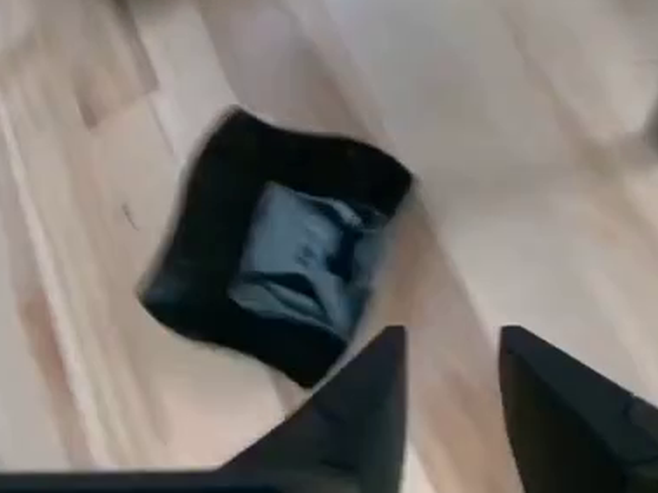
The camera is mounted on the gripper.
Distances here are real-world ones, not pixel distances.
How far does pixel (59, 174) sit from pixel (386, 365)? 25.5 centimetres.
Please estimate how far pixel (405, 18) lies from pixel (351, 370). 20.5 centimetres.
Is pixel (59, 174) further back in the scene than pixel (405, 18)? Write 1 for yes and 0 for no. 1
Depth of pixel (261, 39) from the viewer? 27.1 centimetres.
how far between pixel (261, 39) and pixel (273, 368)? 15.2 centimetres.
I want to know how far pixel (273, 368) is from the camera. 23.3 centimetres.
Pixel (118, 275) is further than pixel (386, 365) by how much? 18.4 centimetres.
